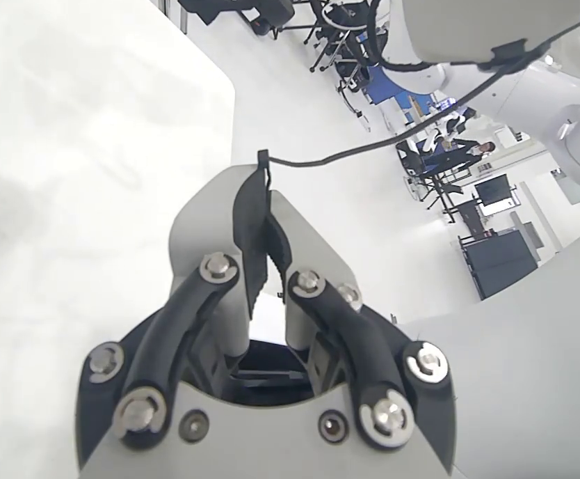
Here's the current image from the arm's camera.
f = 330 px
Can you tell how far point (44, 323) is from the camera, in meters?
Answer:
0.244 meters
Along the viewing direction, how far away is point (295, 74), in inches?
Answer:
124.3 inches
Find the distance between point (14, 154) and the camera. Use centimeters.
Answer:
25.2 centimeters
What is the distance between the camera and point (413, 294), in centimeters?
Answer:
373.5 centimeters
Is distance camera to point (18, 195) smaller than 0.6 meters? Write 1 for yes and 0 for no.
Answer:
1
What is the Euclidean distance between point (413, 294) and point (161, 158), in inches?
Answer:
145.9 inches
